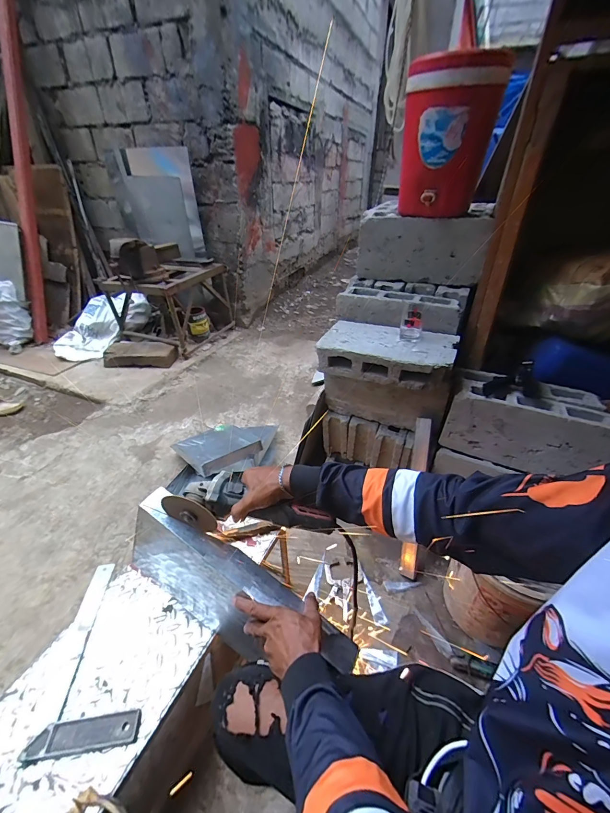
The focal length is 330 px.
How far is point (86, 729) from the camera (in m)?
0.687
